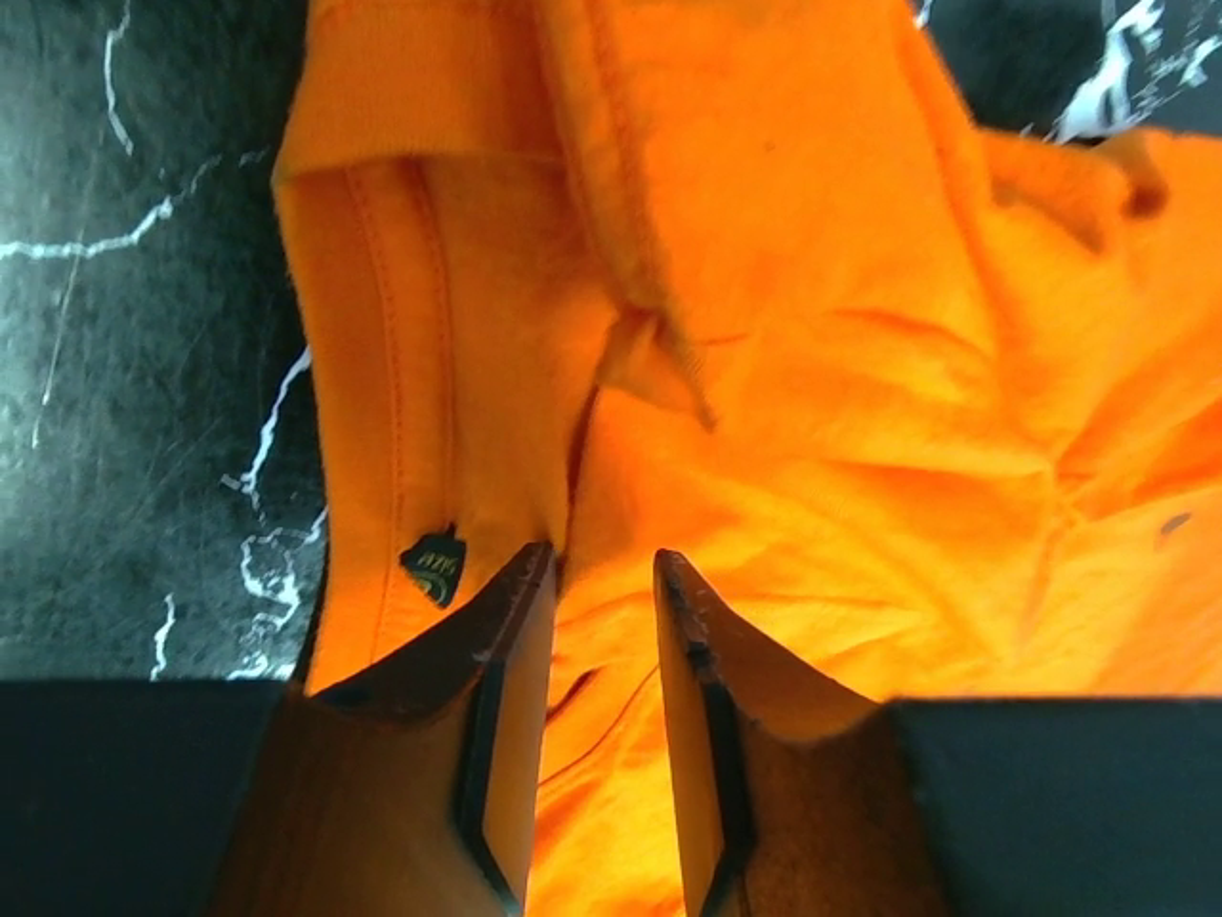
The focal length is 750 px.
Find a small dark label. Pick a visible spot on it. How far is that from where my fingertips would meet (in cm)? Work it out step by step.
Where the fingertips would meet: pixel (604, 562), depth ≈ 14.9 cm
Small dark label: pixel (432, 562), depth ≈ 14.1 cm
Ahead = object depth - fingertip depth = 14.1 - 14.9 = -0.8 cm
Right of the fingertips ≈ -3.3 cm
Down from the fingertips ≈ -0.1 cm
Distance = sqrt(ahead^2 + right^2 + down^2) = sqrt((-0.8)^2 + (-3.3)^2 + (-0.1)^2) = 3.4 cm
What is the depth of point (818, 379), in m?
0.125
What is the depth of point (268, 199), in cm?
10.7
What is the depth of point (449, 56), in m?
0.098
